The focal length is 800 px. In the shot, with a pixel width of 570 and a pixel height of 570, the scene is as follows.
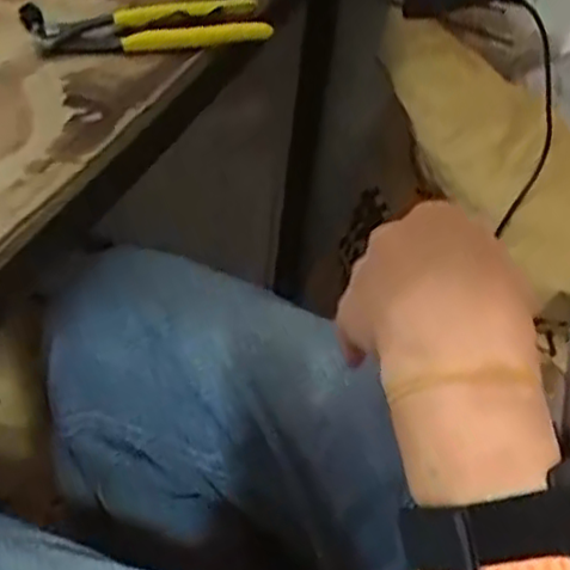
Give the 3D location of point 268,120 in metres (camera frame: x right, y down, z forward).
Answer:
(-0.022, -0.210, 1.032)

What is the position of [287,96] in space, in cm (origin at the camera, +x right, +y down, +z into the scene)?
(0.2, -24.1, 103.7)

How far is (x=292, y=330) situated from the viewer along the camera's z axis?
20.82 inches

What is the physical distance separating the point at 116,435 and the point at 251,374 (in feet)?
0.338

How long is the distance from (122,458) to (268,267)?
70.4 centimetres

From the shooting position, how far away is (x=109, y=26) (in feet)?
1.943

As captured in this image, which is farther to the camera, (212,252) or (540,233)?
(212,252)

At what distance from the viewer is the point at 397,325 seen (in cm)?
27.5

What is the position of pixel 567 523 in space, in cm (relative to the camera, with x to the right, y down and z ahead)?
(8.8, 7.5, 25.1)

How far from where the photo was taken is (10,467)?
1135mm

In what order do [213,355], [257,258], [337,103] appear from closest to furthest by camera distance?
1. [213,355]
2. [337,103]
3. [257,258]

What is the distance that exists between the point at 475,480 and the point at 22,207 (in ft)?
0.965

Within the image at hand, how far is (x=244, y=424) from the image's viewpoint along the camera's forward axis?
50.9cm

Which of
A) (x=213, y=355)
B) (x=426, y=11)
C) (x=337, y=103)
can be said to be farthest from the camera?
(x=337, y=103)

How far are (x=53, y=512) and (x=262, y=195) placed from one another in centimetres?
56.5

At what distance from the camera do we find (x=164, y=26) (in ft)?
1.978

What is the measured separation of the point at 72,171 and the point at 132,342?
4.37 inches

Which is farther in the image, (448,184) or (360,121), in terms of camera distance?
(360,121)

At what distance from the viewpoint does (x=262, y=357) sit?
1.698ft

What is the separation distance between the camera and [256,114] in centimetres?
99.3

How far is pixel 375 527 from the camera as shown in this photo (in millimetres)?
500

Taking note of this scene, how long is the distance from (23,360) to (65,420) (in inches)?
28.61
